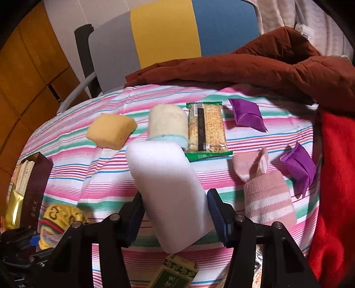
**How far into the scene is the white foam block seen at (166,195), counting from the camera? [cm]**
Roughly 10.1 cm

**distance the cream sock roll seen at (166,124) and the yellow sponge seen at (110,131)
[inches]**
Roughly 3.4 in

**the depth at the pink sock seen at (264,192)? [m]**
Roughly 0.103 m

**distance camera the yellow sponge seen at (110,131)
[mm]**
Roughly 184 mm

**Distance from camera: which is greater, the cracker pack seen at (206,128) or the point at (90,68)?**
The point at (90,68)

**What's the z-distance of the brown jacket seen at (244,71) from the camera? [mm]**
Roughly 182 mm

